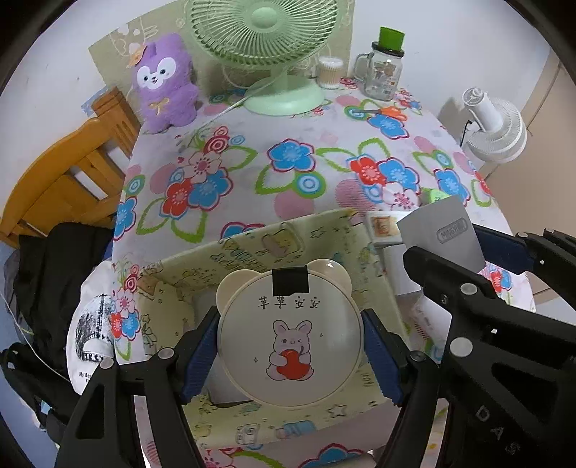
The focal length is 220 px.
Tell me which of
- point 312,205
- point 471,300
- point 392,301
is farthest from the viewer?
point 312,205

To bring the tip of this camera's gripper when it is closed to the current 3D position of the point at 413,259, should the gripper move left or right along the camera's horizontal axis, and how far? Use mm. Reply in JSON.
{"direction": "right", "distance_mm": 62}

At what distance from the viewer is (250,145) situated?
1.120ft

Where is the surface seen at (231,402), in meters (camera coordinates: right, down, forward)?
(-0.065, 0.167, 0.196)

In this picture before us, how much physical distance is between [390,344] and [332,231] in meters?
0.13

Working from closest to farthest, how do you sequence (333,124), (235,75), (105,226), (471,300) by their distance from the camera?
(471,300)
(333,124)
(235,75)
(105,226)

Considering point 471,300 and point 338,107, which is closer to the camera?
point 471,300

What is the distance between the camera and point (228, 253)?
0.18 m

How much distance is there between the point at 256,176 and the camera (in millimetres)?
313

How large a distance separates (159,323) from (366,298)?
180 mm

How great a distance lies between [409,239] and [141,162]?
1.540 ft

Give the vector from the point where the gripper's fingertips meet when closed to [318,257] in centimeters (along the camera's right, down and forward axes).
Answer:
(3.1, -2.8, 10.5)

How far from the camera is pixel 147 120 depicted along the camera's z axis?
34.4 centimetres

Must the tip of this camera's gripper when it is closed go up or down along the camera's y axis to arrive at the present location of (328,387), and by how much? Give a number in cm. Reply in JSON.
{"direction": "down", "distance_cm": 3.4}

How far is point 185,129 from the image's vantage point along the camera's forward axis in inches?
14.77

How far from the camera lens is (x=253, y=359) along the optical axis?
0.318 feet

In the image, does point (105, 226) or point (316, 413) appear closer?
point (316, 413)

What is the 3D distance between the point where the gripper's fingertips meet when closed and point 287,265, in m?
0.10

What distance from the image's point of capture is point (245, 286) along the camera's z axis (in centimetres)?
10.6

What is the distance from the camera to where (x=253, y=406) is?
16.5cm

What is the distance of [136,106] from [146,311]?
1.735 feet

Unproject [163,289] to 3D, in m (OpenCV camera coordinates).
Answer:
(-0.118, 0.036, 0.181)

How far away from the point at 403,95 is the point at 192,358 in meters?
0.66

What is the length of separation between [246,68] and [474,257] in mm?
386

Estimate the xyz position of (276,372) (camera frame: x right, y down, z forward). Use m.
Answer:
(-0.007, 0.059, 0.096)

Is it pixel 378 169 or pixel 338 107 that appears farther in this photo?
pixel 338 107

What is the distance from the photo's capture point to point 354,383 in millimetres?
154
